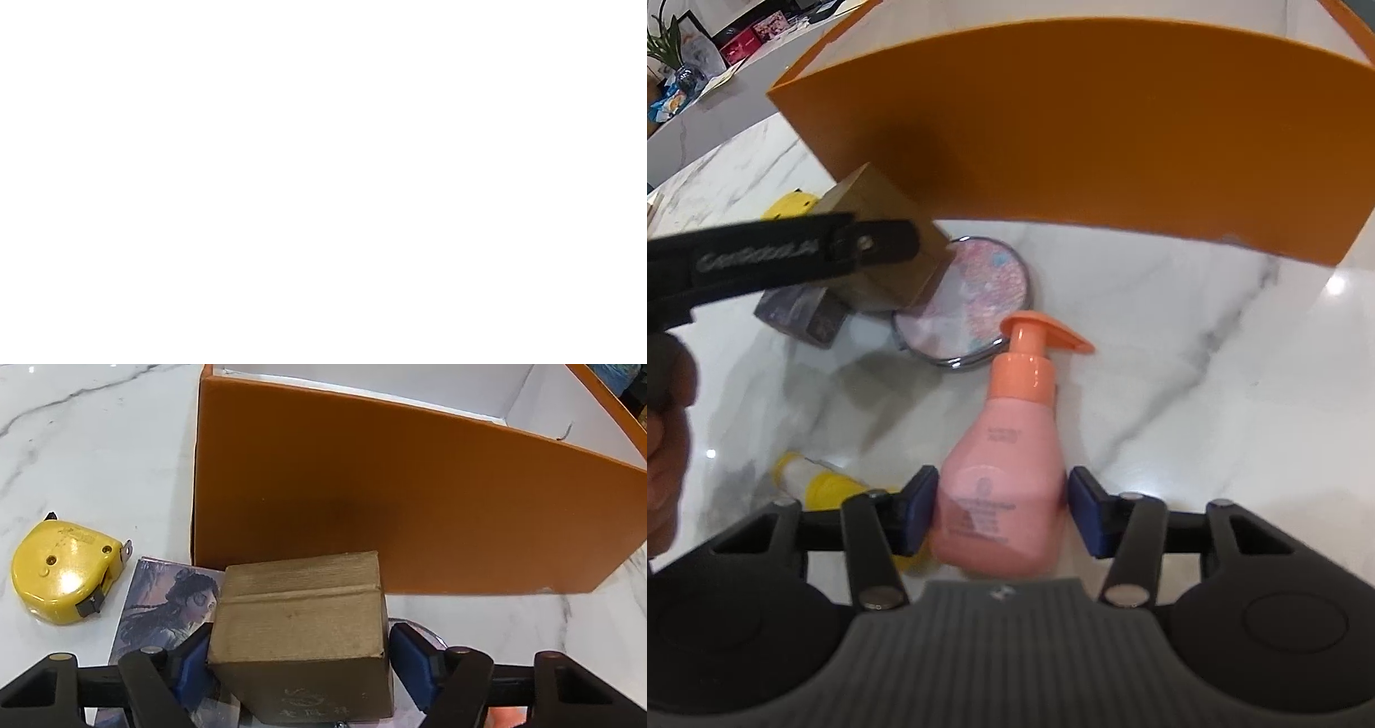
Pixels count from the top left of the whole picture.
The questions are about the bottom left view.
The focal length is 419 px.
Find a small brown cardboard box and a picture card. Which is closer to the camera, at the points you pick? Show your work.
Small brown cardboard box: pixel (302, 633), depth ~ 12.5 cm
Picture card: pixel (166, 602), depth ~ 17.1 cm
Depths: 12.5 < 17.1
Closer: small brown cardboard box
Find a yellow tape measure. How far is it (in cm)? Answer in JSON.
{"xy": [63, 572], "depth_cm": 17.1}
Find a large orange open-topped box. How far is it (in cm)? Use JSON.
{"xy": [419, 516], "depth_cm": 17.9}
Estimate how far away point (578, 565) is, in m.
0.23
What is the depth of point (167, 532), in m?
0.22
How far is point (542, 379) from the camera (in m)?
0.33
